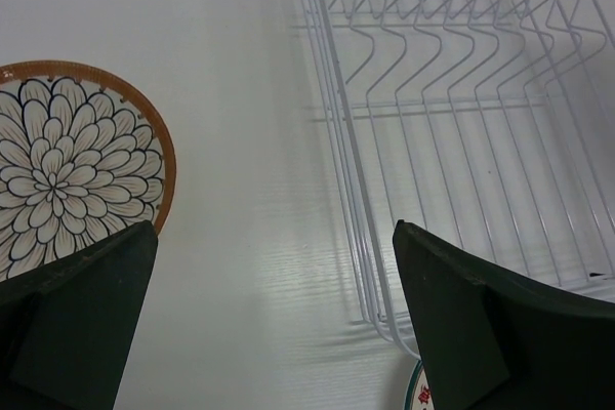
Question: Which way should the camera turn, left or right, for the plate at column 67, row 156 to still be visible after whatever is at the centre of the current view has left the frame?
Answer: Left

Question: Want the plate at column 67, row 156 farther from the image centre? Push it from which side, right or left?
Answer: Right

